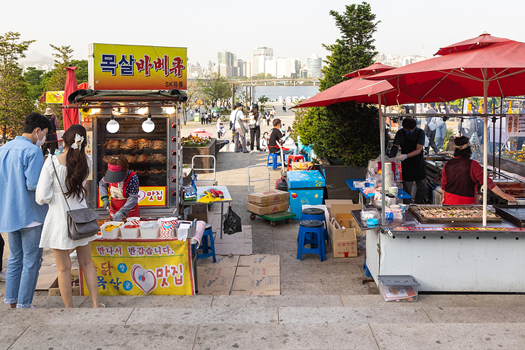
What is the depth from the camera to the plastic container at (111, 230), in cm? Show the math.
Opposite edges: (101, 237), (122, 221)
Physical span across the view ≈ 30.2 cm
Apparent span = √((122 − 101)² + (237 − 221)²) = 26 px
Focal length ≈ 420 px
Distance = focal length × physical span / apparent span = 420 × 30.2 / 26 = 487.8 cm
